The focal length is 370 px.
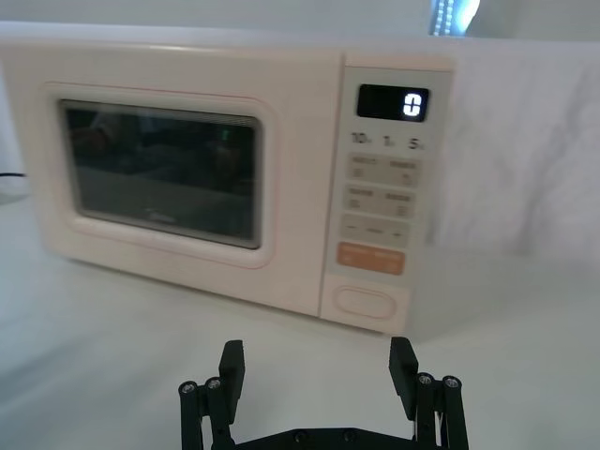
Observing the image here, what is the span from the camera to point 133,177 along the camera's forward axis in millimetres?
380

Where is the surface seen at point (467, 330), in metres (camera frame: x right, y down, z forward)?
(0.174, 0.106, 0.380)

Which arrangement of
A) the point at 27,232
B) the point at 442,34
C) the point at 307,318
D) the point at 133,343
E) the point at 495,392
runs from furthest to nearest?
1. the point at 442,34
2. the point at 27,232
3. the point at 307,318
4. the point at 133,343
5. the point at 495,392

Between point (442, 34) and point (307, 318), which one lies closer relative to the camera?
point (307, 318)

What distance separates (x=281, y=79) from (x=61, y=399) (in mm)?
296

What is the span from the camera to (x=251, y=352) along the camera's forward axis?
1.086 feet

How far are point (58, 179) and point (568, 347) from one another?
0.564 m

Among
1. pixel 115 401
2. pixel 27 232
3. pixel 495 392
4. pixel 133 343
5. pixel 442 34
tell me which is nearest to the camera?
pixel 115 401

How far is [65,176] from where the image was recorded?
40.2 centimetres

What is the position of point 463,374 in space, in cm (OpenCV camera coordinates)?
(14.4, 12.9, 32.2)

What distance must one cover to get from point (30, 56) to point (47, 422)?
0.329 meters

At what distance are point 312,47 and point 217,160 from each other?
13.0 centimetres

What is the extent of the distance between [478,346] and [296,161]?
0.251m

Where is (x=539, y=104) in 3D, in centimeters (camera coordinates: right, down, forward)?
(35.4, -18.2, 53.9)

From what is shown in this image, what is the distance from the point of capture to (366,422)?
0.891 ft

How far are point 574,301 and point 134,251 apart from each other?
52.3 centimetres

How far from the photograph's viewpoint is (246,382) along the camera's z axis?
29.8 cm

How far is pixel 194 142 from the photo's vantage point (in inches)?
13.48

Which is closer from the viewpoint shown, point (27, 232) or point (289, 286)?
point (289, 286)

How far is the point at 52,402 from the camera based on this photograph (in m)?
0.268

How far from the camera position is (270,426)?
0.861 ft

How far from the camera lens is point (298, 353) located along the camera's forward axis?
332mm

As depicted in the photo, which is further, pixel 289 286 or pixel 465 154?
pixel 465 154
